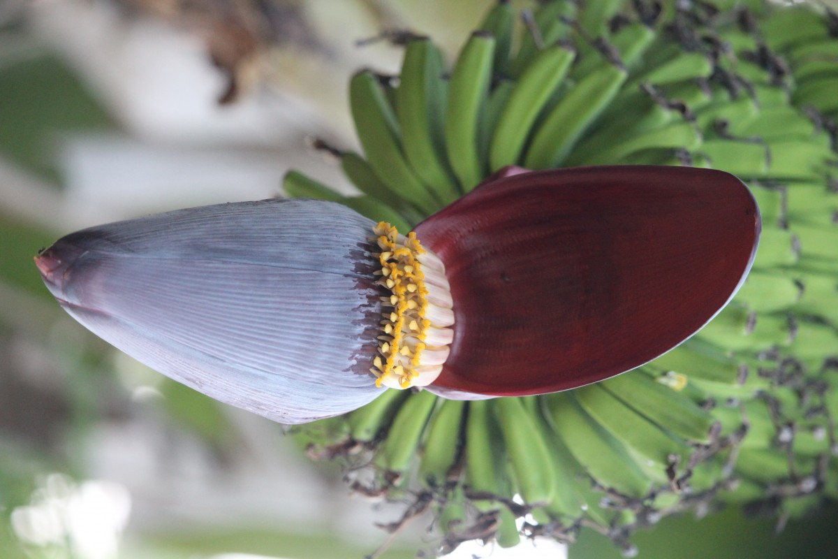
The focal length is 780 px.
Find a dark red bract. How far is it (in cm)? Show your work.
Position in the image: (586, 272)
Opposite edges: (456, 311), (758, 216)
Size in pixels = sqrt((758 - 456)^2 + (311 - 216)^2) = 317 px
Actual size ≈ 15.6 cm
Depth = focal length * actual size / size in pixels = 780 * 15.6 / 317 = 38.4 cm
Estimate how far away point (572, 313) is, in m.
0.386
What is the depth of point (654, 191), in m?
0.374
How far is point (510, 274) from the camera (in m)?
0.400
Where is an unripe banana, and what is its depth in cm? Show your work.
Position in the image: (424, 117)
Opposite edges: (414, 39), (437, 198)
Size in pixels = sqrt((437 - 414)^2 + (198 - 39)^2) = 161 px
Actual size ≈ 9.9 cm
Depth = focal length * actual size / size in pixels = 780 * 9.9 / 161 = 48.0 cm
